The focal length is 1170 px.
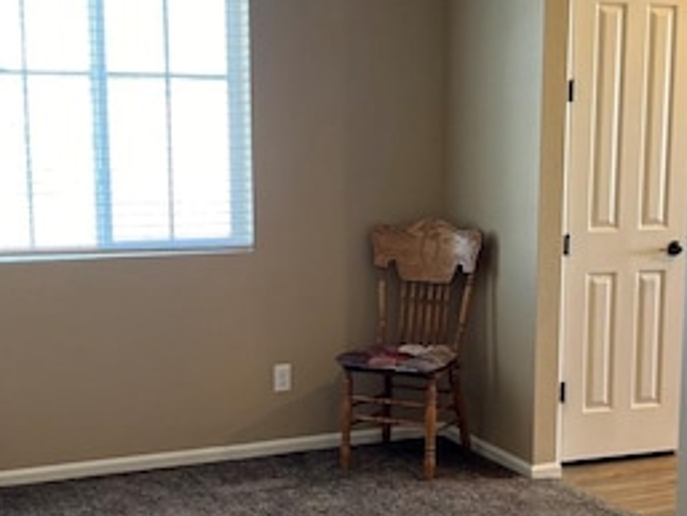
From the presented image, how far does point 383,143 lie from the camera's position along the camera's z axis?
5.05 m

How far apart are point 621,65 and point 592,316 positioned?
101 centimetres

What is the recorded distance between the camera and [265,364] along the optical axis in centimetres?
494

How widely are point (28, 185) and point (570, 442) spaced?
7.81 ft

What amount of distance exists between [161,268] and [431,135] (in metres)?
1.32

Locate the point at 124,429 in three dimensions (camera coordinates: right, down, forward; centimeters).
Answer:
(-88, 69, 472)

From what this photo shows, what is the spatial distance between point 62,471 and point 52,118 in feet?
4.50

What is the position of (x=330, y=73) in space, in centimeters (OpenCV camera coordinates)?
(-5, -77, 494)

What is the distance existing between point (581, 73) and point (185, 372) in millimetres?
1983

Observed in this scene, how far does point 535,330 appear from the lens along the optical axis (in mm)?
4590

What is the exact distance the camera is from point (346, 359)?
4.69m

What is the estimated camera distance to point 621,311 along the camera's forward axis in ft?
15.6

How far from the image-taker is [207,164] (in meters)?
4.82

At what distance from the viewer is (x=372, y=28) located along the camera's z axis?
4.98 metres

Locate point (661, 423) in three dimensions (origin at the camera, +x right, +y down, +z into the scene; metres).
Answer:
(1.37, 0.71, 4.93)

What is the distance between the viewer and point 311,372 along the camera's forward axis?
5.03 meters

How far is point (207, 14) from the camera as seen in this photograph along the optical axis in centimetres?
476

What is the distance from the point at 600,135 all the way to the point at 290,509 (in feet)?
6.21
